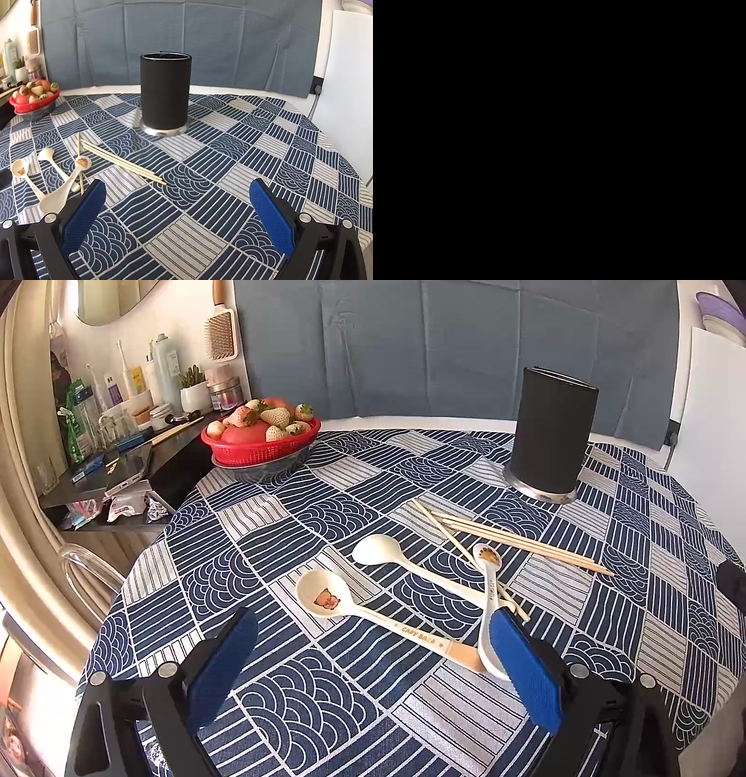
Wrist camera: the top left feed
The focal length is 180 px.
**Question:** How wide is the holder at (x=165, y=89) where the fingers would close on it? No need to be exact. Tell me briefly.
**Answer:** Maybe 10 centimetres.

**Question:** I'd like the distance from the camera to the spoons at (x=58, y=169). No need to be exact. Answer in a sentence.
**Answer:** I'd estimate 27 centimetres.

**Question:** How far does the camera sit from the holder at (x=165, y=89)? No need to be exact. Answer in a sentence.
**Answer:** The camera is 33 centimetres from the holder at (x=165, y=89).

